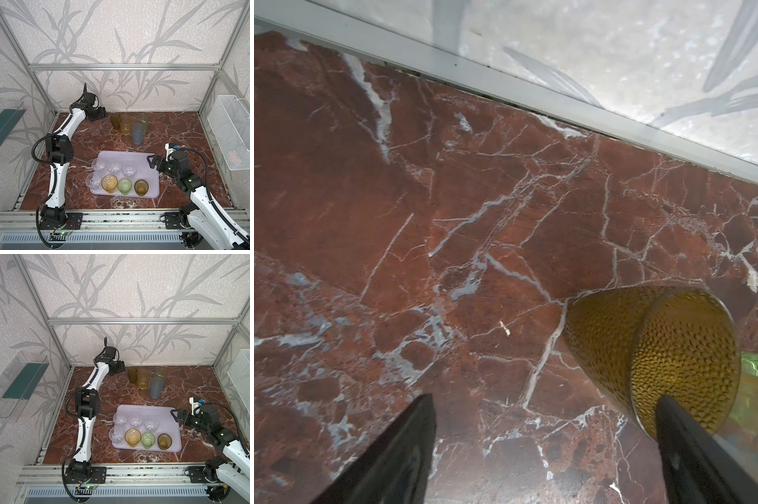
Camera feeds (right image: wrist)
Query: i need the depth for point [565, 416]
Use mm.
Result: 220 mm
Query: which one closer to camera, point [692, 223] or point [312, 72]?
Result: point [312, 72]
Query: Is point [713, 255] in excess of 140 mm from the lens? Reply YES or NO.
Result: YES
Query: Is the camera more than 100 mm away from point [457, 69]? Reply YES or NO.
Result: YES
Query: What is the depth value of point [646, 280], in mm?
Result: 241 mm
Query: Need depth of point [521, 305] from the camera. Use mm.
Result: 216 mm
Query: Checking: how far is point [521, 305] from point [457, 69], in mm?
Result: 174 mm
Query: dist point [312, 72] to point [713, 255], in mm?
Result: 352 mm
